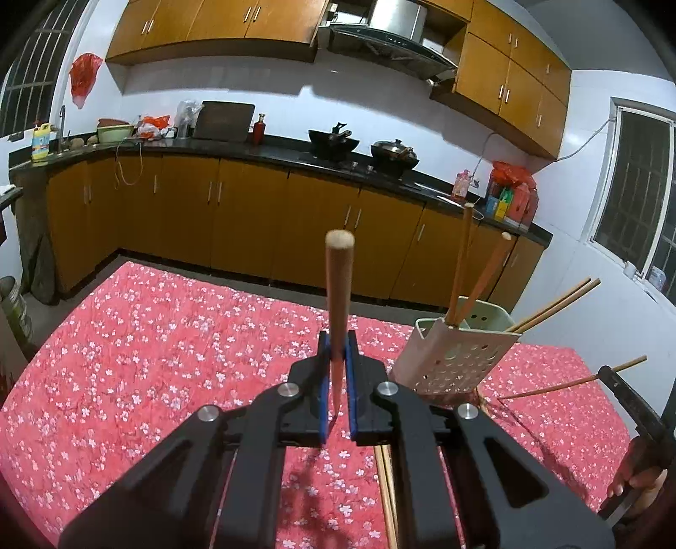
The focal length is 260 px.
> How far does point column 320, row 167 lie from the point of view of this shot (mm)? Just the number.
1218
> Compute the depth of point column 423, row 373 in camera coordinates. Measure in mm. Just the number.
270
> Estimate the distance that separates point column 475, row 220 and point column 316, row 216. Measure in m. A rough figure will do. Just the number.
0.95
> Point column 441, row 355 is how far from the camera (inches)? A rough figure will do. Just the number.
10
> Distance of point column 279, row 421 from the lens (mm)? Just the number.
63
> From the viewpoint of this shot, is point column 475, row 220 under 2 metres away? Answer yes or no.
Yes
